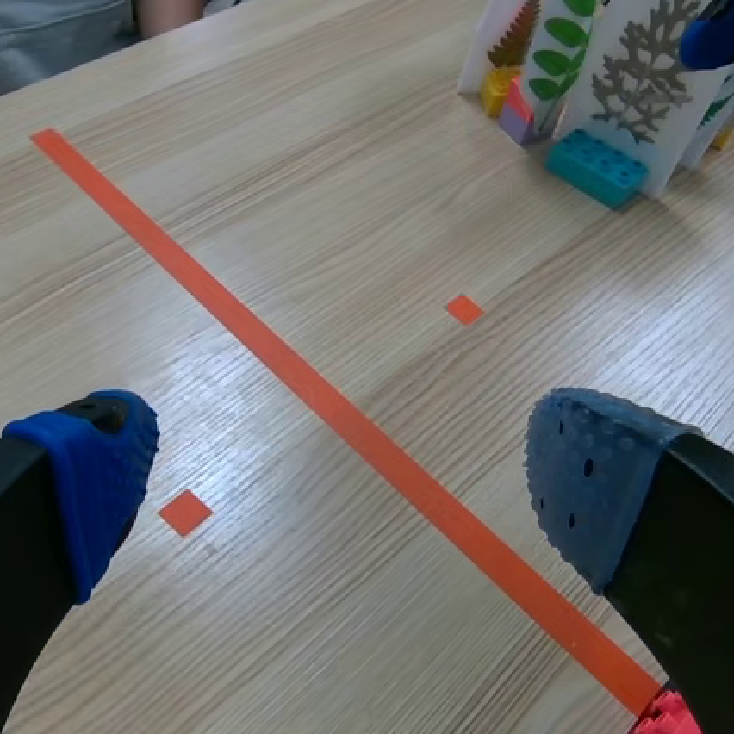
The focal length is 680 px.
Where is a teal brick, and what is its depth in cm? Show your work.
Pixel: (598, 162)
Opposite edges: (557, 144), (639, 193)
Span in the image = sqrt((639 - 557)^2 + (193 - 144)^2) = 96 px
True span ≈ 6.9 cm
Distance = focal length * true span / span in the image = 680 * 6.9 / 96 = 48.9 cm
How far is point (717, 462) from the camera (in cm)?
8.7
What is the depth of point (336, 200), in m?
0.49
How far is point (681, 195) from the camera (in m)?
0.51
